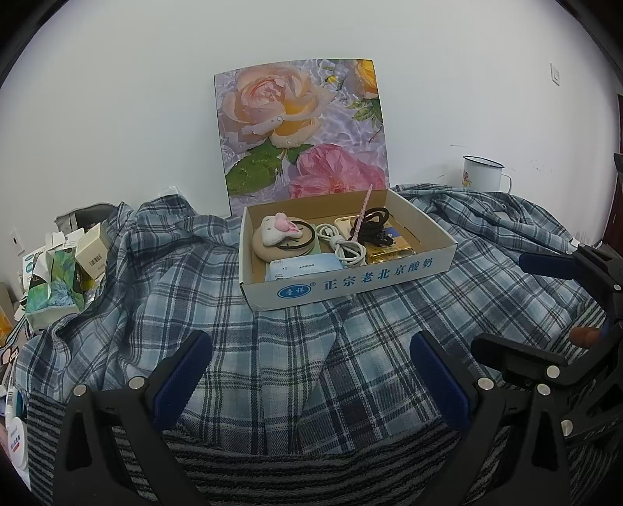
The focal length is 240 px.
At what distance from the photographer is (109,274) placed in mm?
246

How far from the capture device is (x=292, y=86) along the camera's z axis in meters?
0.33

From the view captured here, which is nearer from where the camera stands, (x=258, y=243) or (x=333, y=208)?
(x=258, y=243)

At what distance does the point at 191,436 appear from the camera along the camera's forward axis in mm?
120

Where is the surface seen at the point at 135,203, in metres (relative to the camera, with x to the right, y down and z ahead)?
(-0.380, -0.127, 0.404)

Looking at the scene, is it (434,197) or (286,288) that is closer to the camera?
(286,288)

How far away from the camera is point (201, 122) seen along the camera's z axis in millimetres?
357

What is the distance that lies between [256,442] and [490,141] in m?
0.78

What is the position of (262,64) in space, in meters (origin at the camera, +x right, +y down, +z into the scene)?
(-0.089, -0.360, 0.316)

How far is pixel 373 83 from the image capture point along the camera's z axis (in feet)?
1.12

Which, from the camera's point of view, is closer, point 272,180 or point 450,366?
point 450,366

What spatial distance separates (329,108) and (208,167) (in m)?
0.25

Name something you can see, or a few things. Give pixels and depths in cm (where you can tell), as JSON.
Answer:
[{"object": "small plush toy", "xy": [280, 230], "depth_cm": 27.6}, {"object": "grey striped cloth", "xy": [273, 471]}, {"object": "open cardboard box", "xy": [439, 230], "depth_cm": 26.4}, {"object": "white cable", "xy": [342, 243]}, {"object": "blue plaid shirt", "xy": [296, 350], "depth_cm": 18.5}, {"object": "white enamel mug", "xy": [480, 173], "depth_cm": 39.1}]

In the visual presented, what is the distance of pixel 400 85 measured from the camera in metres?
0.38

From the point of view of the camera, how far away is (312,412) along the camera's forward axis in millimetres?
146

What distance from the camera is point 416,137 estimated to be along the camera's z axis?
0.45 m

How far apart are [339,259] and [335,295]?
0.127 feet

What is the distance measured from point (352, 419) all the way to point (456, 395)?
92 mm
